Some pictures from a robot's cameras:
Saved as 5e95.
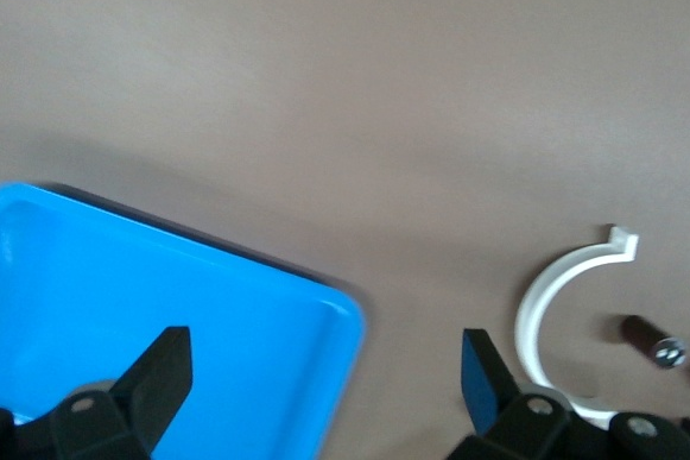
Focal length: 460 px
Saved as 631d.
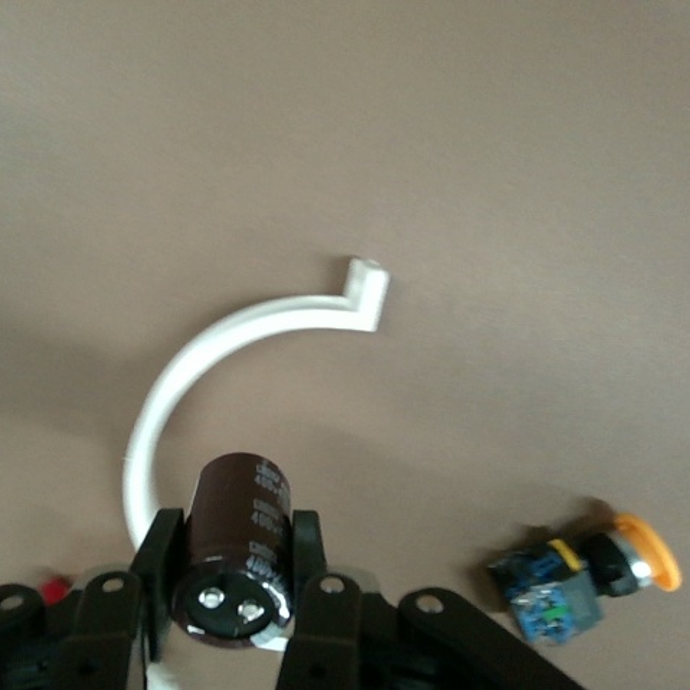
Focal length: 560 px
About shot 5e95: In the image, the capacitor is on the right.
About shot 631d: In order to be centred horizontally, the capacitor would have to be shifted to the right.
